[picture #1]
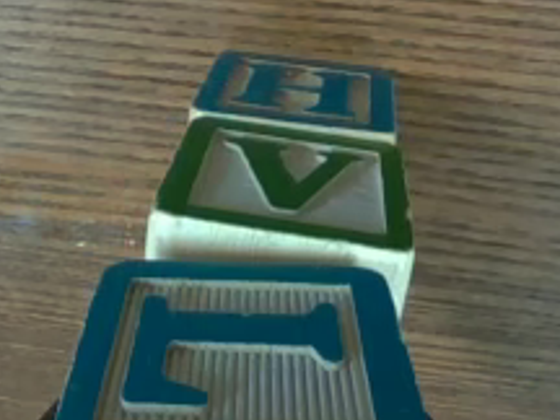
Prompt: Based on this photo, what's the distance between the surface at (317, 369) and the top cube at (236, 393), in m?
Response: 0.008

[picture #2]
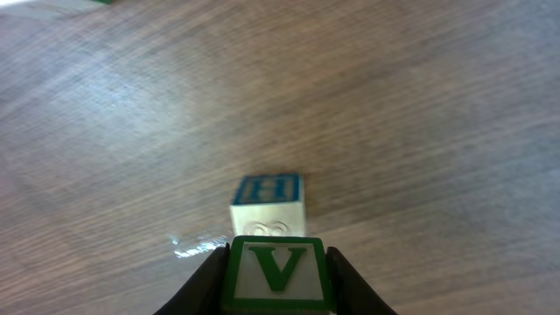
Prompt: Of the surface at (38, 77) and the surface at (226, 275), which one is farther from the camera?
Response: surface at (38, 77)

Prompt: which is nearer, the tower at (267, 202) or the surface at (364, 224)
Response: tower at (267, 202)

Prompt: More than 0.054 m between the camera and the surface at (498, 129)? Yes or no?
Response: yes

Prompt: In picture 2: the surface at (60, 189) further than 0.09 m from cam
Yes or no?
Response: yes

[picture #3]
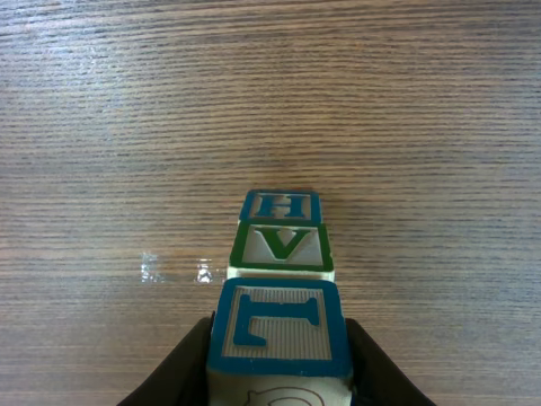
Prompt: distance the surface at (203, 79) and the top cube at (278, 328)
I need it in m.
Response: 0.098

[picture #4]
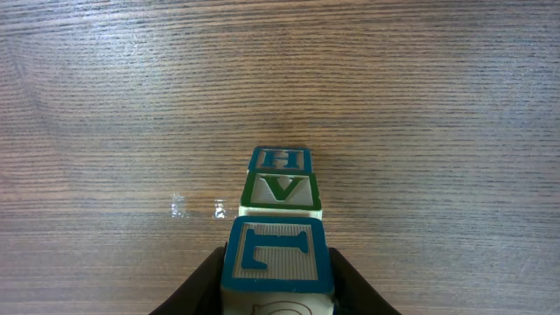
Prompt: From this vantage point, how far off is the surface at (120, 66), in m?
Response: 0.140

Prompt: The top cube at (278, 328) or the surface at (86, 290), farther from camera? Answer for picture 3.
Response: surface at (86, 290)

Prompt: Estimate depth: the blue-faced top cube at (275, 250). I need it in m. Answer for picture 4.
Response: 0.082

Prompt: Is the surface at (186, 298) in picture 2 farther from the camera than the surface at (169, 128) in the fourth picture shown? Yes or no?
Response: no

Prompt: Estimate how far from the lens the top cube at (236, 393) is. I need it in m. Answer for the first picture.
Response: 0.074

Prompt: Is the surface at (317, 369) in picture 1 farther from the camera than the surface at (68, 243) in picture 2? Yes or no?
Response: no

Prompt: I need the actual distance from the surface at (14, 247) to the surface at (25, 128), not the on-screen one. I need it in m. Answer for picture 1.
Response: 0.026

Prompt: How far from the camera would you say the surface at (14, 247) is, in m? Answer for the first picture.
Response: 0.167

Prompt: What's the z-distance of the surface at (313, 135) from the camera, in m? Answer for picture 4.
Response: 0.152

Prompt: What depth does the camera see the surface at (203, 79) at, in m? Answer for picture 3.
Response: 0.139

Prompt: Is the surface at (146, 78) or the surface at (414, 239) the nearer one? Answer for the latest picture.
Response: surface at (146, 78)

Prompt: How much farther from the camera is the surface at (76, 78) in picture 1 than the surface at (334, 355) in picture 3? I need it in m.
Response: 0.074

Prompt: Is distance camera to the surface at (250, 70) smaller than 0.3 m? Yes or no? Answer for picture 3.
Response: yes

